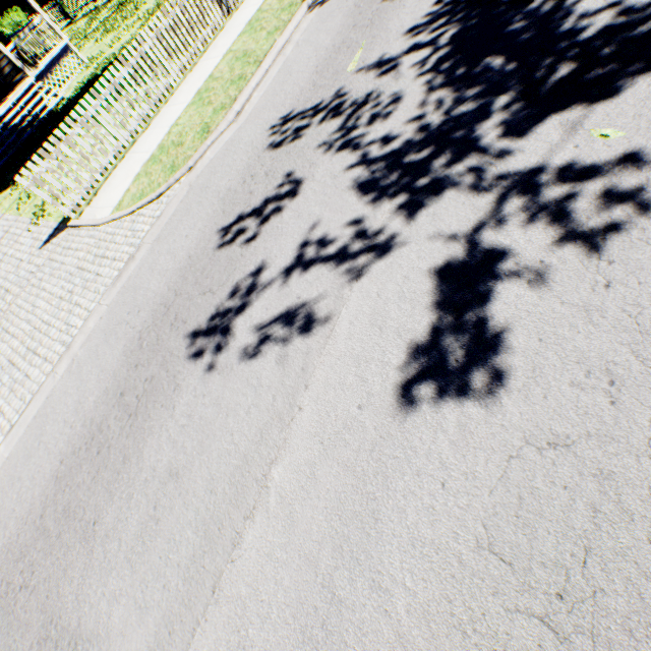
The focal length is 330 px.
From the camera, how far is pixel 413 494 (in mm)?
2635

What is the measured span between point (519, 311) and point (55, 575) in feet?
18.7

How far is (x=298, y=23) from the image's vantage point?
7723 mm

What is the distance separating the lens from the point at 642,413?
2.30 meters

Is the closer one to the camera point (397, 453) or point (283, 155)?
point (397, 453)

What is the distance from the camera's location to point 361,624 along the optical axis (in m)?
2.41

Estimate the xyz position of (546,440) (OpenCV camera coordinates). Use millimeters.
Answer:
(1661, 867, 2443)

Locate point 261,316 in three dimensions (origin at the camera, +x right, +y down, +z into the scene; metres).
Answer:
(-0.81, -0.11, 4.13)

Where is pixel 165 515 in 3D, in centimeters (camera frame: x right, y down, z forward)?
(-170, 202, 346)

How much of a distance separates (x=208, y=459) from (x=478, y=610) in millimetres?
2718

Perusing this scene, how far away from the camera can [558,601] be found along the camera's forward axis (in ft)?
6.79

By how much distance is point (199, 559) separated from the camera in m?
3.11

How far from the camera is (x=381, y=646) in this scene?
7.59 feet

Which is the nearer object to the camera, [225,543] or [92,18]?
[225,543]

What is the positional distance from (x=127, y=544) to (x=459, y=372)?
12.7 ft

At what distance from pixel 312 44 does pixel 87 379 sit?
311 inches

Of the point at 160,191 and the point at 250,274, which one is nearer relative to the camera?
the point at 250,274

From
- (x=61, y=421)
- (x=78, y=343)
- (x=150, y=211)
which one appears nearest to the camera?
(x=61, y=421)

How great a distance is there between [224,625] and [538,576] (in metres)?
2.53

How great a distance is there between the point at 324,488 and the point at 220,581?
4.18 ft

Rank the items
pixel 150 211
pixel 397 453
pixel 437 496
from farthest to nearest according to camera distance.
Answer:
1. pixel 150 211
2. pixel 397 453
3. pixel 437 496

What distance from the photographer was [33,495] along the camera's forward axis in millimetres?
4391

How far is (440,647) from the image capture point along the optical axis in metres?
2.19
